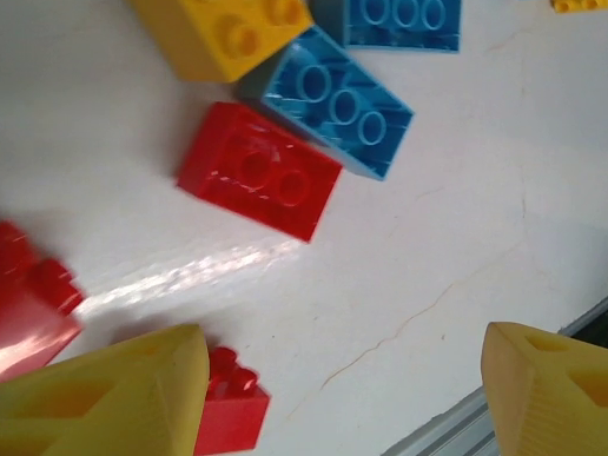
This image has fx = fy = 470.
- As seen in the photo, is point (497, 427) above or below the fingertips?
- below
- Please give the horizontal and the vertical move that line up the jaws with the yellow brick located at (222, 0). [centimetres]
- 3.1cm to the left, 6.1cm up
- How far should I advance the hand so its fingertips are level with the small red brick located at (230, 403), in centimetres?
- 3.2cm
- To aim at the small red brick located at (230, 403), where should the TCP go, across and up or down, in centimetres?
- 3.6cm to the left, 5.8cm down
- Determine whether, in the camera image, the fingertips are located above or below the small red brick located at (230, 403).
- above
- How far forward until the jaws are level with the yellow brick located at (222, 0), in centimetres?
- 5.4cm
